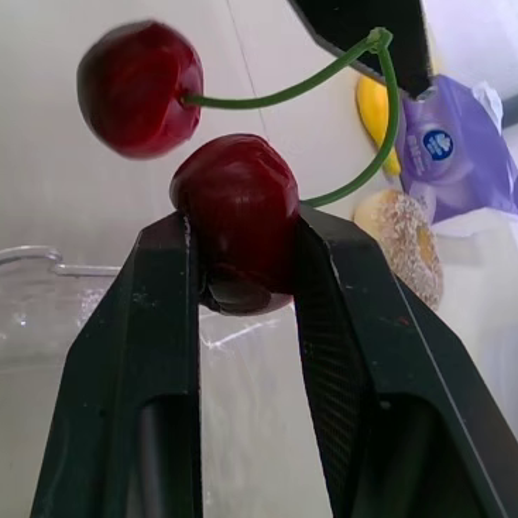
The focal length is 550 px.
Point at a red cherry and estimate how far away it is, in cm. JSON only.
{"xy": [136, 75], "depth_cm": 11.9}
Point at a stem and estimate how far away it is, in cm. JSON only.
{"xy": [195, 99], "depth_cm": 12.5}
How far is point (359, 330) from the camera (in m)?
0.06
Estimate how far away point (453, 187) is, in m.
0.42
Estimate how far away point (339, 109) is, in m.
0.46
